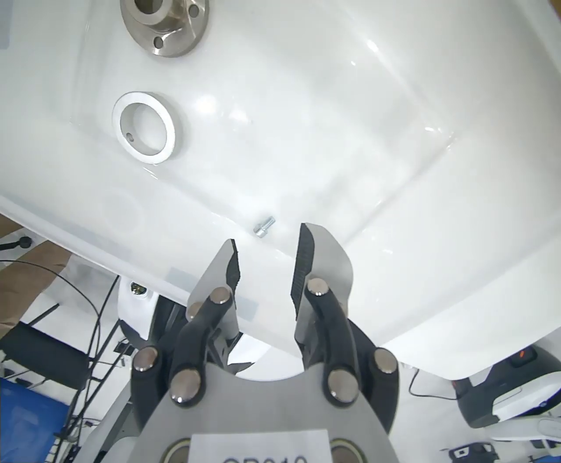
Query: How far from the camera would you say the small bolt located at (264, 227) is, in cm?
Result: 21.2cm
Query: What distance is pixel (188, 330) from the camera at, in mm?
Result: 73mm
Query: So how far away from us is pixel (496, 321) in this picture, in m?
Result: 0.265m
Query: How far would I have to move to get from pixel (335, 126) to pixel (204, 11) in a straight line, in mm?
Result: 113mm
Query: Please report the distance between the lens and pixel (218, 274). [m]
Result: 0.099m
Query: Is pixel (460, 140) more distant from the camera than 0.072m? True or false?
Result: true
